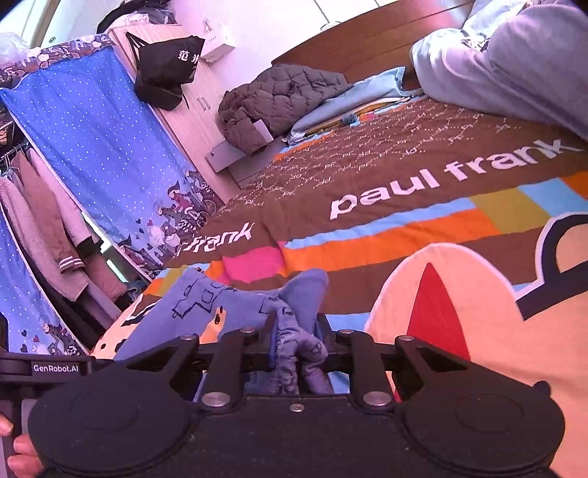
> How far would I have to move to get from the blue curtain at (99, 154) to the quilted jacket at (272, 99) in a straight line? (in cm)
~86.5 centimeters
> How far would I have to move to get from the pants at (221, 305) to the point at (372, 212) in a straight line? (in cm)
~25.7 centimeters
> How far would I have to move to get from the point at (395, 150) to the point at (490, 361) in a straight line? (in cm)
~49.7 centimeters
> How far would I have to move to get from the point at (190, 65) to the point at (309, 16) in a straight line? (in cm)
~84.6 centimeters
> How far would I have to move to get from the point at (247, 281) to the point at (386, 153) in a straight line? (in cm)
~39.6 centimeters
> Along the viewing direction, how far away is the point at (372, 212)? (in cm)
~36.9 centimeters
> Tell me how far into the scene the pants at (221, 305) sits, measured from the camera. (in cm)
~18.9 centimeters
